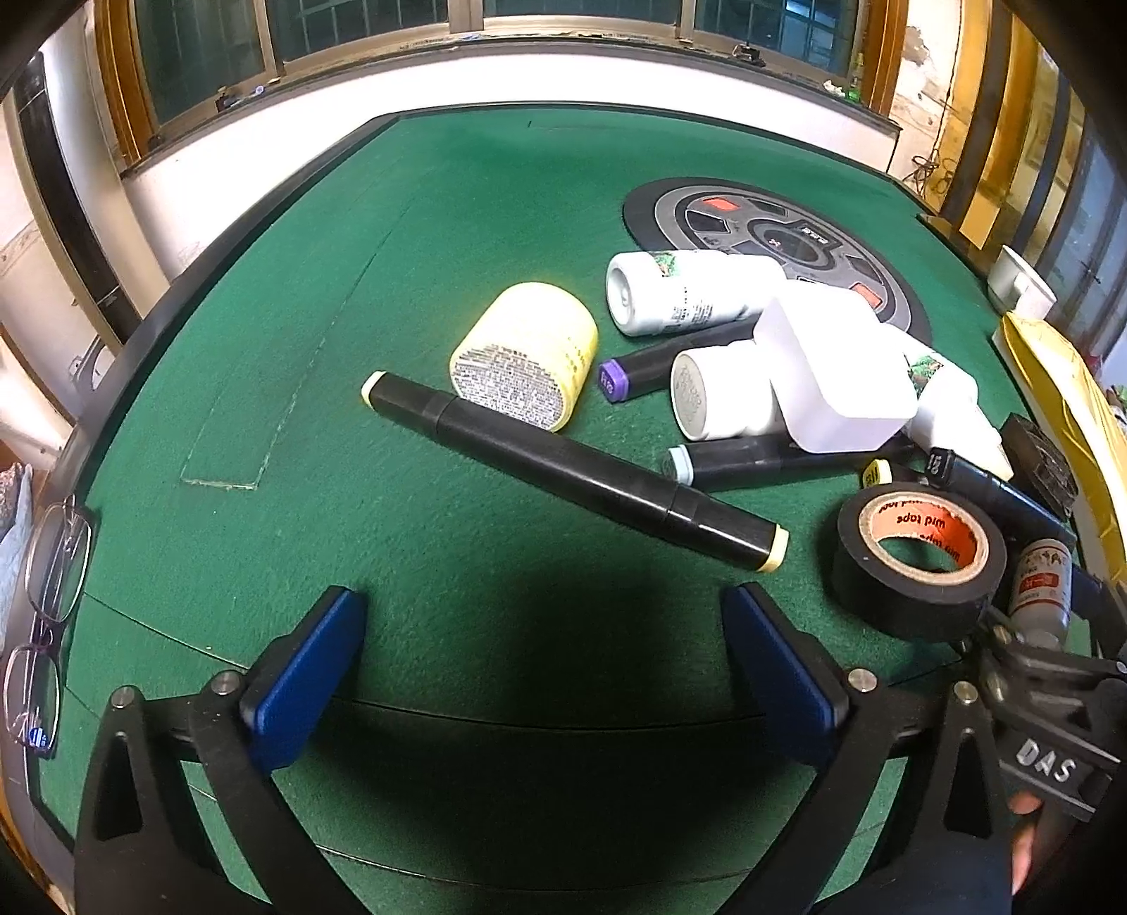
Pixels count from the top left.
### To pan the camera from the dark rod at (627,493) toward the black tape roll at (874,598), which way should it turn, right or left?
right

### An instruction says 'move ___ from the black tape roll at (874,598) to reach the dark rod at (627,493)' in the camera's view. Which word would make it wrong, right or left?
right

